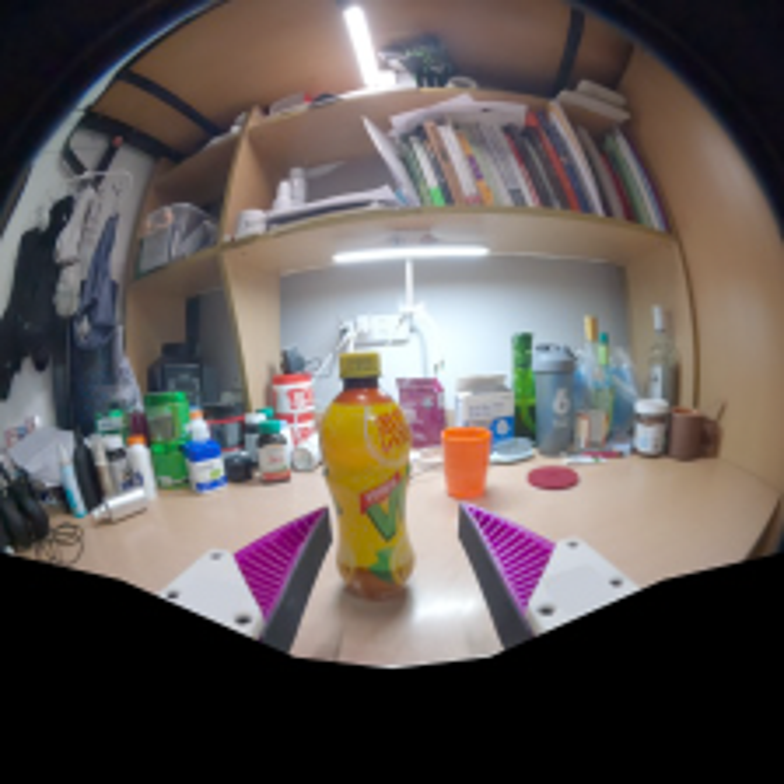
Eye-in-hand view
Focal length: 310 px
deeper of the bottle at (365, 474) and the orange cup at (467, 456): the orange cup
